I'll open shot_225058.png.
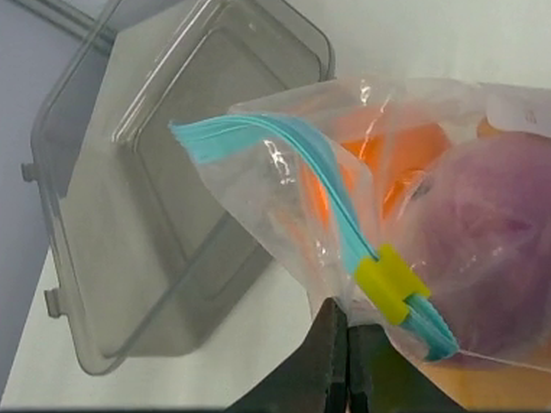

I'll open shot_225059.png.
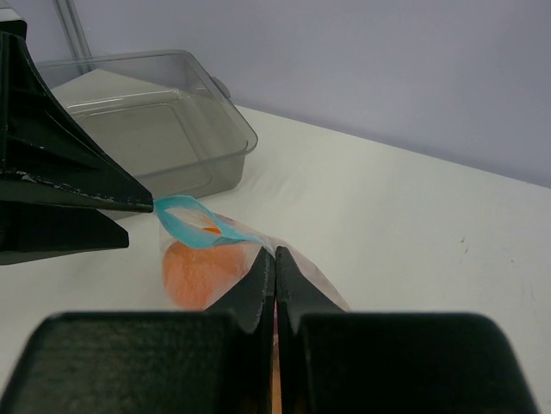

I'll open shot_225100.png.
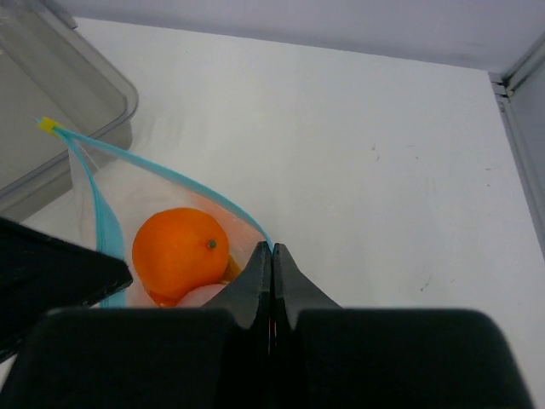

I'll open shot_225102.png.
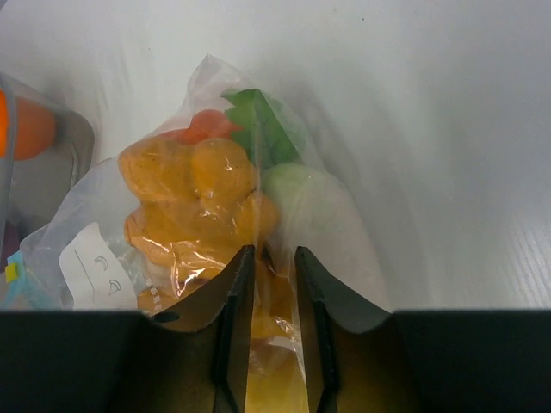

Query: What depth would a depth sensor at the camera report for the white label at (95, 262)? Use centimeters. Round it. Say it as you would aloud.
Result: seventeen centimetres
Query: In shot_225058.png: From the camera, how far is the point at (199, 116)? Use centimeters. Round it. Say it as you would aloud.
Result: sixty-three centimetres
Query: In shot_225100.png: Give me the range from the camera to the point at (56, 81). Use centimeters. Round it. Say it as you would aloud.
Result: forty-eight centimetres
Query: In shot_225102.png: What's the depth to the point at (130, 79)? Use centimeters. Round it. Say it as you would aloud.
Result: thirty-two centimetres
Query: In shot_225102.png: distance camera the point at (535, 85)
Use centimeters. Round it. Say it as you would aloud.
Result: sixteen centimetres
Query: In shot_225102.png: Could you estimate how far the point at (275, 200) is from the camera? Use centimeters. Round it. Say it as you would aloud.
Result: fourteen centimetres
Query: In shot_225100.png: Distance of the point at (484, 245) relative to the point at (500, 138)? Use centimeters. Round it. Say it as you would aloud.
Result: twenty centimetres
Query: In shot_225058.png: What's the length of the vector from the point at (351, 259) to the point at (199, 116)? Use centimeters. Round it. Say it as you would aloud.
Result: fifty-two centimetres
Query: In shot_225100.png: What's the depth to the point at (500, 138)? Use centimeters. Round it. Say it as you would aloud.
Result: fifty-three centimetres
